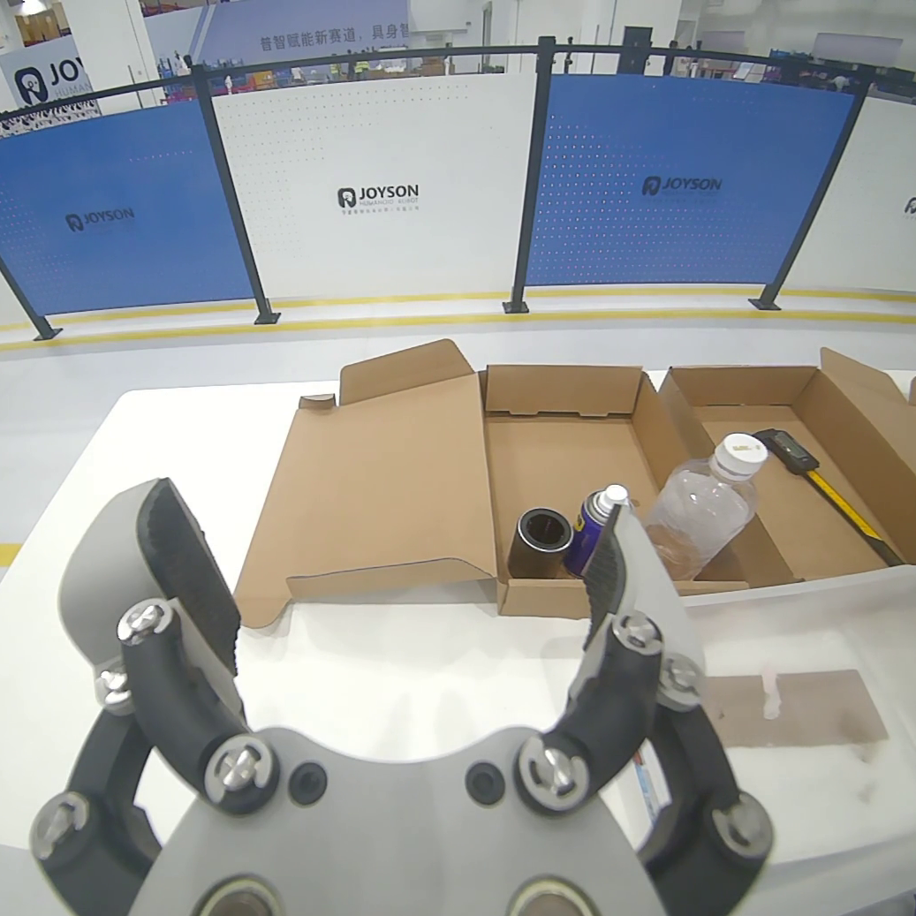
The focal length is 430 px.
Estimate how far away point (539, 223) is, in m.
2.16
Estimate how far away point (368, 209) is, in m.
2.13
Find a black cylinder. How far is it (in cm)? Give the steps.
Location: (543, 533)
Opposite edges: (513, 538), (564, 552)
Size in pixels = sqrt((564 - 513)^2 + (552 - 538)^2) = 53 px
Real size: about 4.6 cm
Depth = focal length * real size / size in pixels = 430 * 4.6 / 53 = 37.3 cm
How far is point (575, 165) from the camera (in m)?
1.96
